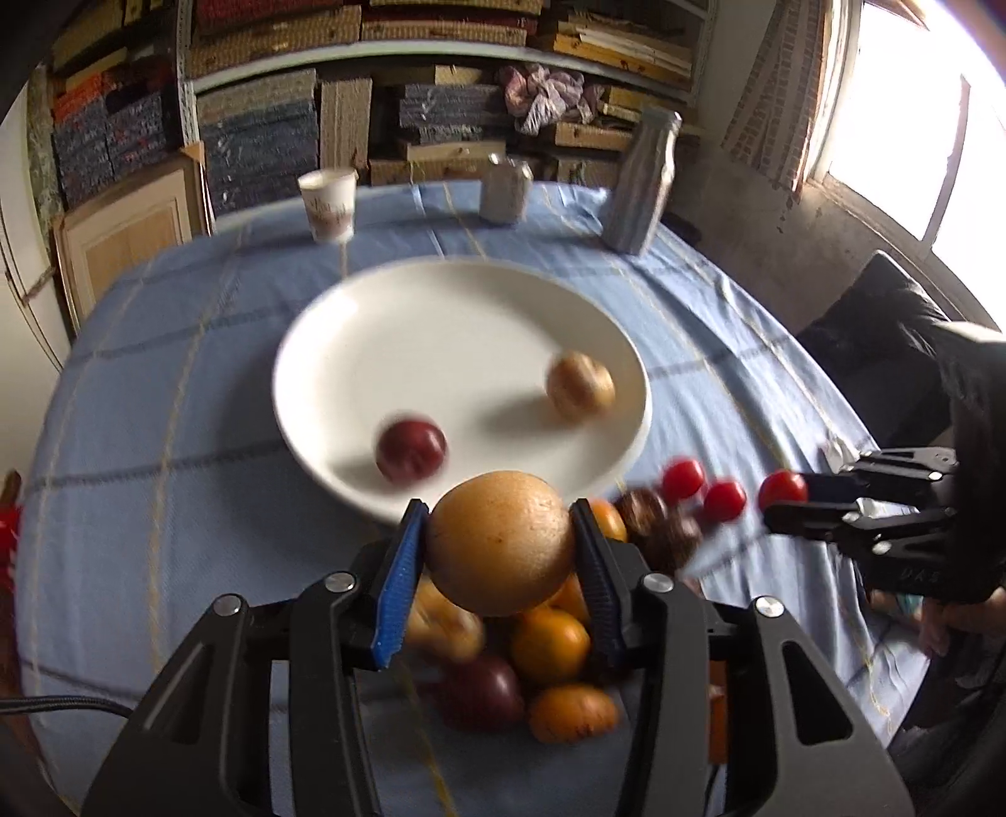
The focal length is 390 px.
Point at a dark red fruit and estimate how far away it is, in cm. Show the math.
Position in the image: (410, 446)
Edges: (377, 466), (442, 434)
Apparent span = sqrt((442 - 377)**2 + (466 - 434)**2) = 72 px
Real span ~ 3.9 cm
Distance from the camera = focal length * real span / apparent span = 390 * 3.9 / 72 = 21.1 cm
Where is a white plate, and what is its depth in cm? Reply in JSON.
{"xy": [456, 341], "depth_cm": 30.2}
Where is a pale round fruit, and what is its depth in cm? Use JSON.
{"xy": [501, 528], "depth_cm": 10.1}
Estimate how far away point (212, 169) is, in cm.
78.7
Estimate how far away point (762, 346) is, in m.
0.374
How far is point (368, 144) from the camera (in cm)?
108.9
